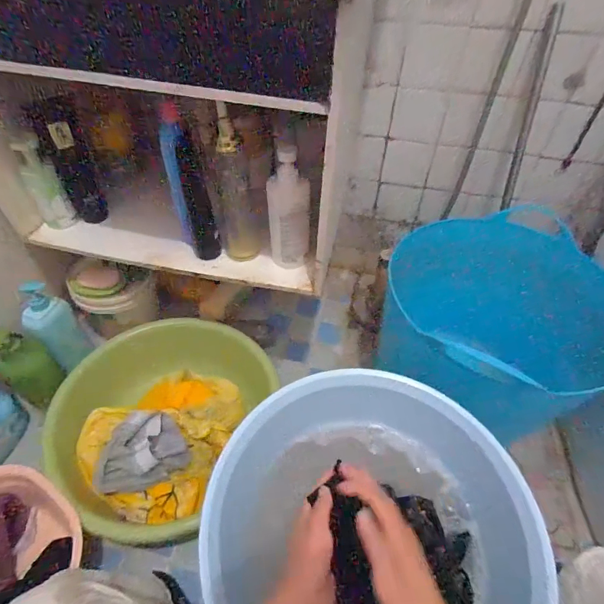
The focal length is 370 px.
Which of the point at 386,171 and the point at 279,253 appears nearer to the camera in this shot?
the point at 279,253

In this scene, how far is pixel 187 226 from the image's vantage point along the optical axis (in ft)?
2.133

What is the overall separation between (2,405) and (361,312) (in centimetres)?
83.1

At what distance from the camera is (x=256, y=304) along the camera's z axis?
3.168ft

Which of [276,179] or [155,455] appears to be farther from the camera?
[155,455]

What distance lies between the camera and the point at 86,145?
25.37 inches

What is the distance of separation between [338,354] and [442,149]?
548mm

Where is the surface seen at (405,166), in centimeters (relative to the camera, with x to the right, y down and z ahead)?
(24.7, -32.2, 89.0)

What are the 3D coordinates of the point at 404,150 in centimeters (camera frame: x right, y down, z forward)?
(23.7, -35.0, 86.1)

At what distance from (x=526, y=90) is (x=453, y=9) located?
20.2 centimetres

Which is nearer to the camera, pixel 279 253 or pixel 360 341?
pixel 279 253

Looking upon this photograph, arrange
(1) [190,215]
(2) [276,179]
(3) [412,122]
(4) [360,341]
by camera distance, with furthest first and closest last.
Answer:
1. (4) [360,341]
2. (3) [412,122]
3. (1) [190,215]
4. (2) [276,179]

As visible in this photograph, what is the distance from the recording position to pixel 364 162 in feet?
2.978

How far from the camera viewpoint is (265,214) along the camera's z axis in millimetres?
608

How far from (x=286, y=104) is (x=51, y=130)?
444mm

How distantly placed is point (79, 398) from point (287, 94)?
665mm

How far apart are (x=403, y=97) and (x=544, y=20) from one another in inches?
10.00

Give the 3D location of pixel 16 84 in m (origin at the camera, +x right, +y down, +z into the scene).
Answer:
(-0.416, -0.318, 0.544)

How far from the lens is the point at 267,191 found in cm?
58.1

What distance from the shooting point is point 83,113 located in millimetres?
608

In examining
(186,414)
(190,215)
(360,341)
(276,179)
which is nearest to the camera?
(276,179)

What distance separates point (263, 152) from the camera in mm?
537

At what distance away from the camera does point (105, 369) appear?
759 mm
